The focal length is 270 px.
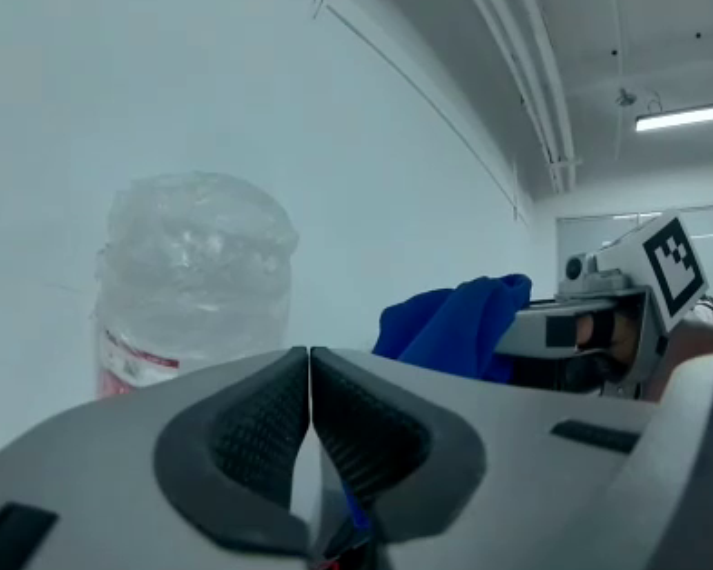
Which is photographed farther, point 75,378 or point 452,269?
point 452,269

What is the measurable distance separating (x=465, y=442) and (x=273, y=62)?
0.750 m

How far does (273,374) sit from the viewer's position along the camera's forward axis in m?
0.091

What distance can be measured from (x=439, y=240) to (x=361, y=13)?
976 mm

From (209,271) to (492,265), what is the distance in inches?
73.82

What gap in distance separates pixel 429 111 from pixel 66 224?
4.359ft

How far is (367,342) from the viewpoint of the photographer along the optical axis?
33.97 inches

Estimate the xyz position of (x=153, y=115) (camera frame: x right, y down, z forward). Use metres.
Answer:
(-0.364, -0.293, 0.340)

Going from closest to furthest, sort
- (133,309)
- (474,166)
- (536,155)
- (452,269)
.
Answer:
1. (133,309)
2. (452,269)
3. (474,166)
4. (536,155)

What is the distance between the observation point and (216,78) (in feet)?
1.344

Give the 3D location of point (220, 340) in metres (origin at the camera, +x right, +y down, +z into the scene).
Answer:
(-0.136, 0.062, 0.262)

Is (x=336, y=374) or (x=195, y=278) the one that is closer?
(x=336, y=374)

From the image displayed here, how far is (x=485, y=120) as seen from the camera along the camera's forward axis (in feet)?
5.592

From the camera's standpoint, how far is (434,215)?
1126mm

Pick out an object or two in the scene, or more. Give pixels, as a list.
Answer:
- ceiling strip light [679,118]

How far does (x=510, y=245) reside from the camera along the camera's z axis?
219.5cm

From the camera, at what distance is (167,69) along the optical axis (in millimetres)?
332

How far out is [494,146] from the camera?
1.843m
